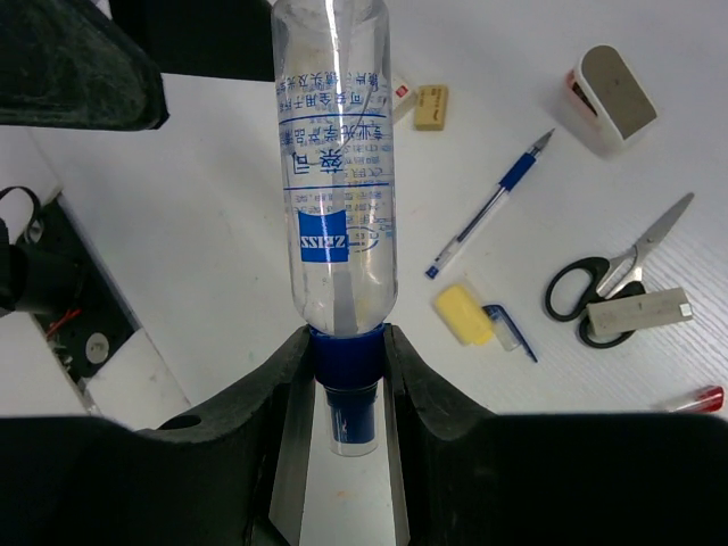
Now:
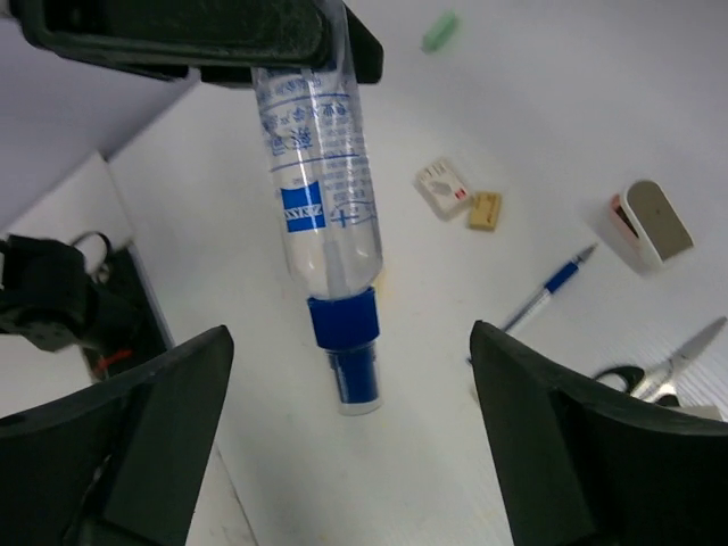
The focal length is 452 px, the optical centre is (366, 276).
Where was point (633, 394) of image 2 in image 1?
[597, 290]
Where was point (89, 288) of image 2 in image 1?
[12, 251]
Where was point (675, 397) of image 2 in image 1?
[640, 284]
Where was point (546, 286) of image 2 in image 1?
[502, 183]
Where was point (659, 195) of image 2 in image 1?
[617, 61]
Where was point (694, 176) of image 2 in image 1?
[657, 37]
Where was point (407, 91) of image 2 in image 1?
out of view
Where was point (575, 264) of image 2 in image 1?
[531, 155]
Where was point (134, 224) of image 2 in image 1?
[60, 174]
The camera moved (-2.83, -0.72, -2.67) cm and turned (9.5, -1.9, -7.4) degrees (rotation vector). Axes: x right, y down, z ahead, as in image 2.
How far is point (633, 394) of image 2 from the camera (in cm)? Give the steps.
Same point in image 1: (597, 290)
Lens distortion: small
Corrected for the turn = (597, 290) rotated by (-9.5, 1.9, 7.4) degrees = (613, 399)
Disparity in x = 613 - 633 = -20 px
Pixels from centre = 613 - 366 = 247 px
Depth = (focal length · move right - pixels from centre · move ahead) / disparity = (452 · (-2.83) - 247 · (-2.67)) / (-20) = (-1279.16 - (-659.49)) / (-20) = -619.67 / (-20) = 31.0 cm
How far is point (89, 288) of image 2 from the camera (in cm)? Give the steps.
Same point in image 1: (12, 251)
Lens distortion: small
Corrected for the turn = (12, 251) rotated by (-9.5, 1.9, 7.4) degrees = (38, 282)
Disparity in x = 38 - 89 = -51 px
Pixels from centre = 38 - 366 = -328 px
Depth = (focal length · move right - pixels from centre · move ahead) / disparity = (452 · (-2.83) - (-328) · (-2.67)) / (-51) = (-1279.16 - 875.76) / (-51) = -2154.92 / (-51) = 42.3 cm
